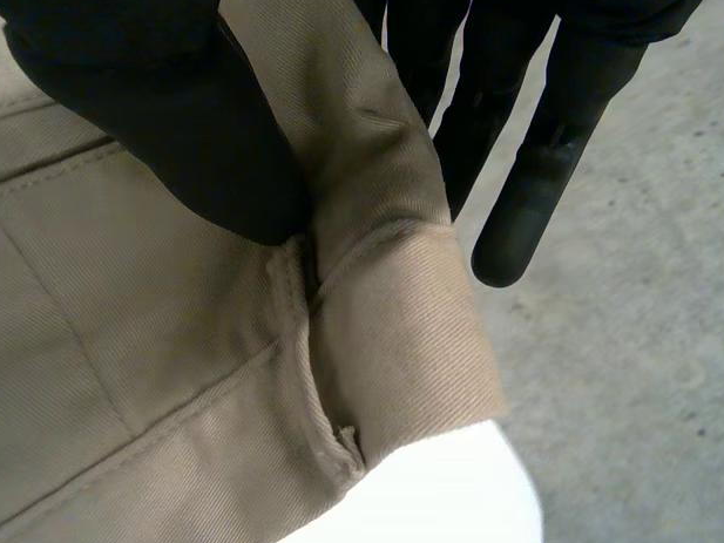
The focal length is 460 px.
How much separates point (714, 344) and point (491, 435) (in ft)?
0.898

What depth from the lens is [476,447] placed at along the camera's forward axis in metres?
0.521

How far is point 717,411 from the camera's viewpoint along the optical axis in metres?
0.532

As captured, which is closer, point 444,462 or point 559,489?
point 444,462

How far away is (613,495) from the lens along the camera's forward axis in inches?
23.19

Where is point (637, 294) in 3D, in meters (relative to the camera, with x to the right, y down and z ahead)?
(0.324, 0.028, 0.542)

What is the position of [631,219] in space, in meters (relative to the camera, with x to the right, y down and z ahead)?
(0.311, -0.059, 0.531)

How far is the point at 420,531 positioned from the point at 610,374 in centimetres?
35.2

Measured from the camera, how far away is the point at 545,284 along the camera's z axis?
577 mm

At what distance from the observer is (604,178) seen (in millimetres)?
534

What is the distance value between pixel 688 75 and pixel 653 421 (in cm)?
39.7

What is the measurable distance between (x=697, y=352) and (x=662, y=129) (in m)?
0.257

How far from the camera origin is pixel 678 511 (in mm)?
564

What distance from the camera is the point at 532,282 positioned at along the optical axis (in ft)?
1.909

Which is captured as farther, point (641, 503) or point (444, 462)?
point (641, 503)

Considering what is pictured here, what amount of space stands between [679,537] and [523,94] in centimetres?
57.5

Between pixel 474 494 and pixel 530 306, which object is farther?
pixel 530 306

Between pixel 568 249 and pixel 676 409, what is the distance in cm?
22.8

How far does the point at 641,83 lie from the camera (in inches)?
19.95

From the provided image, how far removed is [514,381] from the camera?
24.03 inches

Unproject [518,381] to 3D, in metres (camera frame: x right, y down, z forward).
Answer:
(0.205, 0.145, 0.609)
